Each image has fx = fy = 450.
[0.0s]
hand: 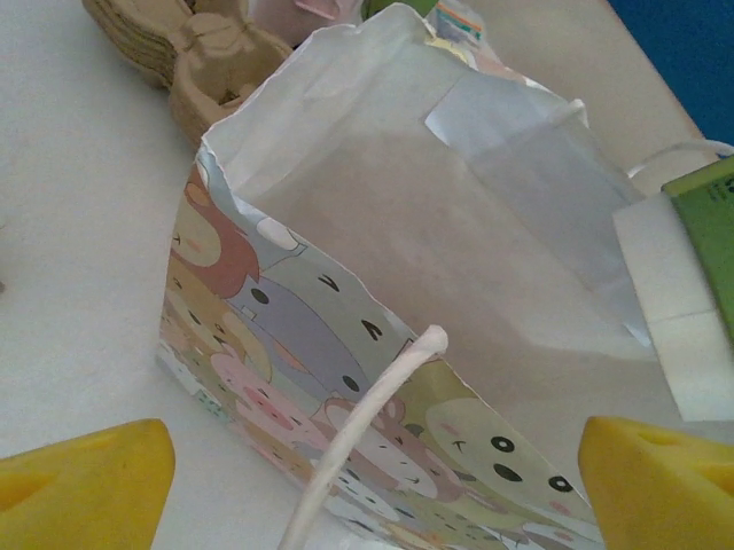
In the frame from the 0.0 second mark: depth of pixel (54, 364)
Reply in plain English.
It's about 28.9 centimeters away.
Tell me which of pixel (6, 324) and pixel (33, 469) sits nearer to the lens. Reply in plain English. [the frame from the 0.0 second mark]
The nearer one is pixel (33, 469).
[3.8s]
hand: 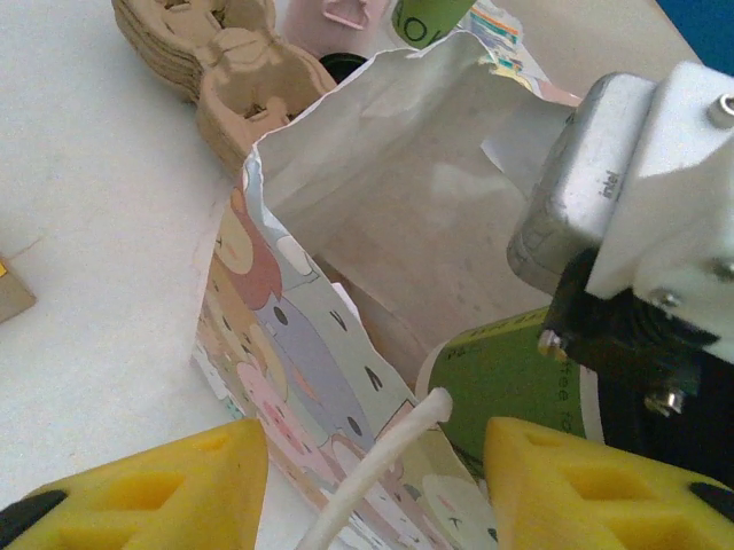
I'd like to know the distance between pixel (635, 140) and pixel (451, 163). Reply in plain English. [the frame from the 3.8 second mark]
I'd say 11.8 centimeters.
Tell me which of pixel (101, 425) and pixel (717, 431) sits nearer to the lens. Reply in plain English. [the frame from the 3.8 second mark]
Pixel (717, 431) sits closer.
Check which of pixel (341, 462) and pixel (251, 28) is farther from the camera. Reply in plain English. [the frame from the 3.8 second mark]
It's pixel (251, 28).
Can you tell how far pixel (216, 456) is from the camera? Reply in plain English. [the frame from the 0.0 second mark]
31.4 centimeters.
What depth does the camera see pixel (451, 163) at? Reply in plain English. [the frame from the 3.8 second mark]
Somewhere near 19.1 centimeters.
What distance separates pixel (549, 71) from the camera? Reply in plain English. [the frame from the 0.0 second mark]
68.1 centimeters.
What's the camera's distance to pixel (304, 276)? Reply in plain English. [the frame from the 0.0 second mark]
It's about 10.9 centimeters away.
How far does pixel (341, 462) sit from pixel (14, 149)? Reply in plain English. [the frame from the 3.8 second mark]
Roughly 33.8 centimeters in a straight line.
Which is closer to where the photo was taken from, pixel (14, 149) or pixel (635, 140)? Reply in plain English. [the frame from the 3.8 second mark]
Pixel (635, 140) is nearer the lens.
